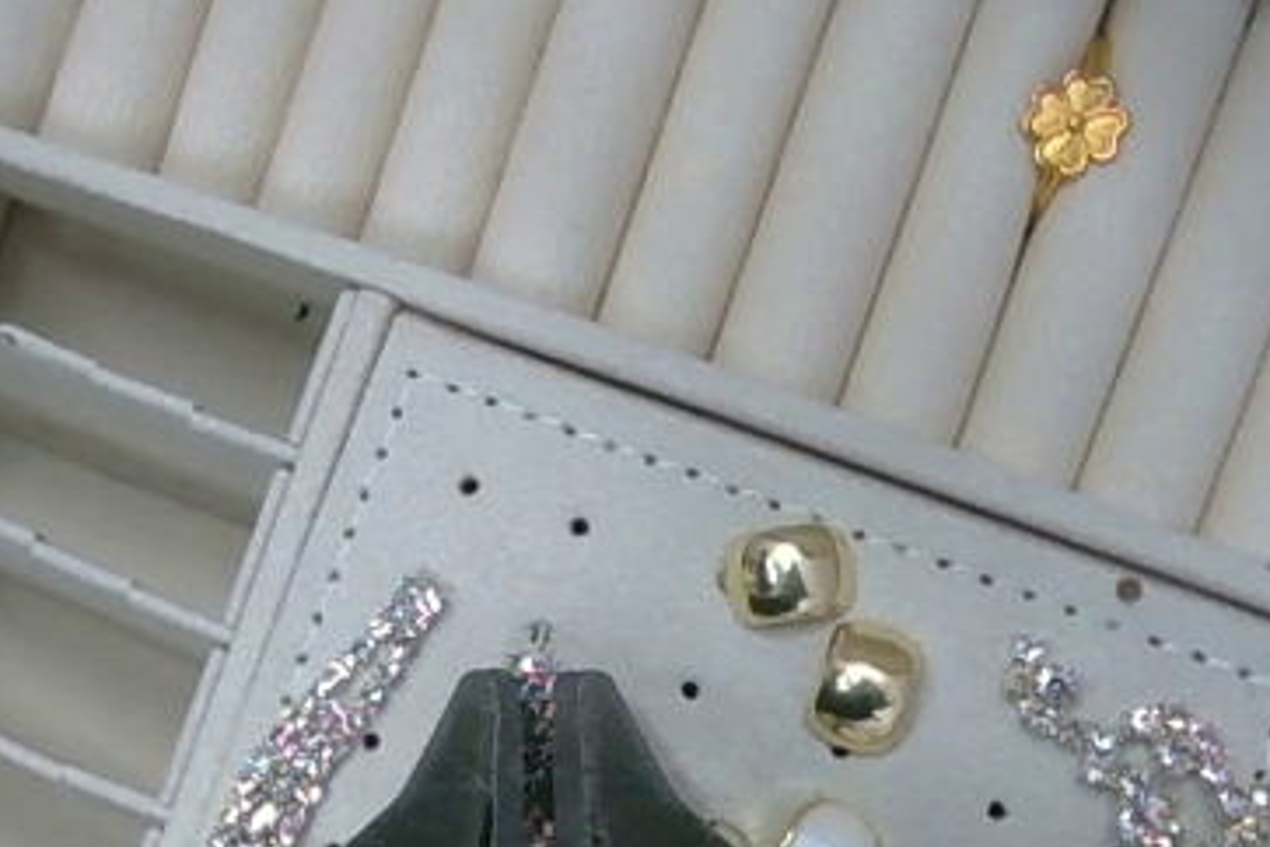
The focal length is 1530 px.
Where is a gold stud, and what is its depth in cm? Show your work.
Location: (862, 701)
Edge pixels: (848, 751), (885, 627)
Size in the image = √((885 − 848)² + (751 − 627)²) = 129 px
True size ≈ 1.3 cm
Depth = focal length × true size / size in the image = 1530 × 1.3 / 129 = 15.4 cm
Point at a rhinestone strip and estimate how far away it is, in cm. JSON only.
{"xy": [327, 719], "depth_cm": 15.6}
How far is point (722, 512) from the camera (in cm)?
15.4
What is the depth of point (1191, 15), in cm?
15.5
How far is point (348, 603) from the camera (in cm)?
15.7
